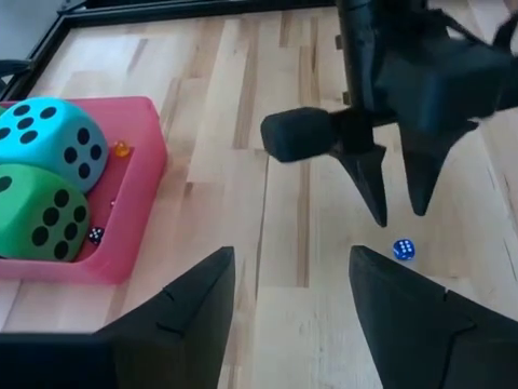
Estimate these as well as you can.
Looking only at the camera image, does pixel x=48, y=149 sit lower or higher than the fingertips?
Higher
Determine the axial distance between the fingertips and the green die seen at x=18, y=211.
Approximately 15.8cm
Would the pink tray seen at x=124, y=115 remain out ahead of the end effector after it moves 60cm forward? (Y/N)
N
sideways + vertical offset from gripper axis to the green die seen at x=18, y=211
Left by 20.5cm, then down by 4.9cm
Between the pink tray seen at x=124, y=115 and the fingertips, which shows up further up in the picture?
The pink tray seen at x=124, y=115
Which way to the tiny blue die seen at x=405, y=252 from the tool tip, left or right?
Right
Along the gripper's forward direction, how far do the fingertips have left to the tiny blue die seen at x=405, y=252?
Approximately 16.1cm
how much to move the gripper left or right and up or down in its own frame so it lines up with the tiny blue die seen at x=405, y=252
Right by 10.7cm, then down by 8.6cm
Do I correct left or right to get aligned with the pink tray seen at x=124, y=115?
Left
